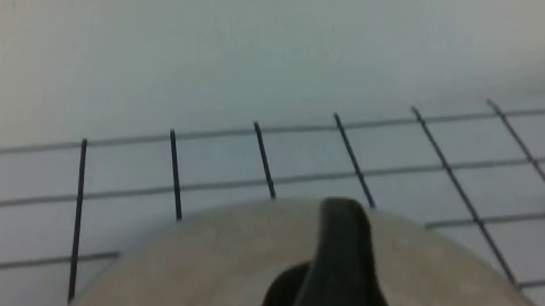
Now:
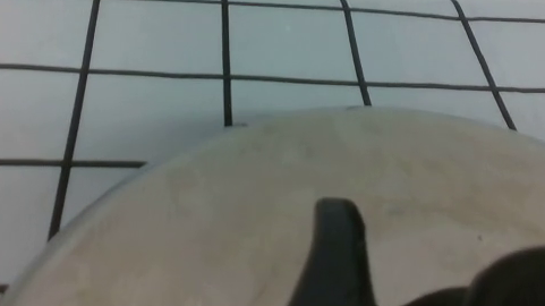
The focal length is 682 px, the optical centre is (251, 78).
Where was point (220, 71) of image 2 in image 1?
[172, 186]
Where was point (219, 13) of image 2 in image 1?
[169, 145]
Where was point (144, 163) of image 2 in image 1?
[124, 253]
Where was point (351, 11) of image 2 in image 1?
[262, 131]
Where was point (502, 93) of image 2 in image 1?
[365, 177]
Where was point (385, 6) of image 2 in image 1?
[288, 124]
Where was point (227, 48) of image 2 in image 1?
[176, 169]
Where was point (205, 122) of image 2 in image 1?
[163, 221]
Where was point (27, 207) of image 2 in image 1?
[52, 289]
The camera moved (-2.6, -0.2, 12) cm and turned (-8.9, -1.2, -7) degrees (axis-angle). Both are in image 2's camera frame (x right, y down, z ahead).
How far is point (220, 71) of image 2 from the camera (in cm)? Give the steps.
In image 1: (172, 186)
Lens distortion: small
Without the rotation = (172, 186) rotated by (8.9, 1.2, 7) degrees = (181, 70)
Parallax in x = 181 - 220 = -39 px
Pixels from centre = 181 - 251 = -70 px
Depth = (focal length × move right - pixels from centre × move ahead) / parallax = (682 × (-2.6) - (-70) × 12) / (-39) = (-1773.2 - (-840)) / (-39) = -933.2 / (-39) = 23.9 cm
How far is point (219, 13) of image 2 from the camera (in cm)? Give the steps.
In image 1: (169, 145)
Lens distortion: small
Without the rotation = (169, 145) rotated by (8.9, 1.2, 7) degrees = (183, 29)
Parallax in x = 183 - 219 = -36 px
Pixels from centre = 183 - 251 = -68 px
Depth = (focal length × move right - pixels from centre × move ahead) / parallax = (682 × (-2.6) - (-68) × 12) / (-36) = (-1773.2 - (-816)) / (-36) = -957.2 / (-36) = 26.6 cm
